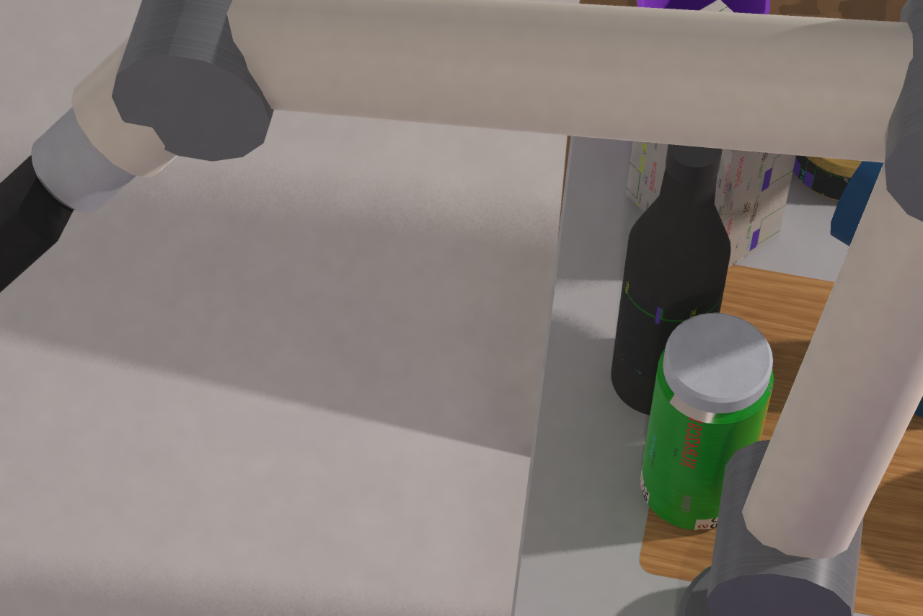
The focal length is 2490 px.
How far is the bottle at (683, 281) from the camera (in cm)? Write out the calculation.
Actual span ≈ 5.9 cm
Opposite edges: (624, 273), (724, 287)
Apparent span = sqrt((724 - 624)^2 + (287 - 273)^2) = 101 px
Distance from the camera = focal length * actual span / apparent span = 2490 * 5.9 / 101 = 145.5 cm
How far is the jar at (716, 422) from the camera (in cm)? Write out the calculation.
Actual span ≈ 6.4 cm
Opposite edges: (651, 412), (762, 430)
Apparent span = sqrt((762 - 651)^2 + (430 - 412)^2) = 112 px
Distance from the camera = focal length * actual span / apparent span = 2490 * 6.4 / 112 = 142.3 cm
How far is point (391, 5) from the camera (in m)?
1.15
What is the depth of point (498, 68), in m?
1.11
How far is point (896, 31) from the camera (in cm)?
103.1
